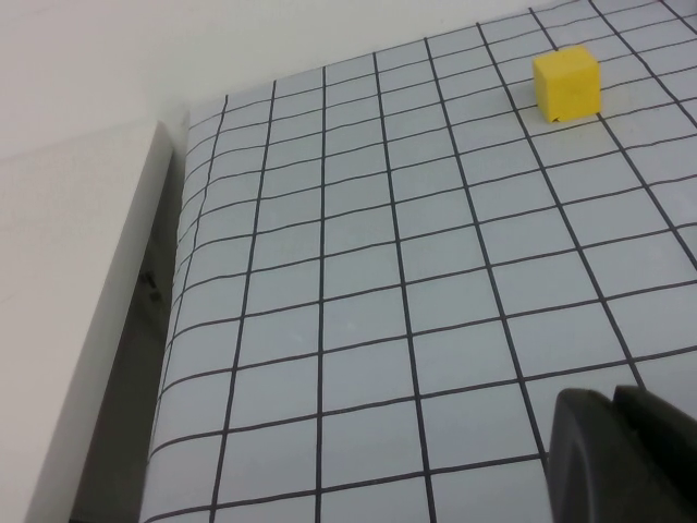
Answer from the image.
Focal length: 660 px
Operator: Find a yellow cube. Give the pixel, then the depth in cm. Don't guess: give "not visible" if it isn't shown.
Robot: (x=567, y=83), 44.0 centimeters
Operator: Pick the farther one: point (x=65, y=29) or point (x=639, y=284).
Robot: point (x=65, y=29)
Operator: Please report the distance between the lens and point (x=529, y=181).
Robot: 41.9 centimeters
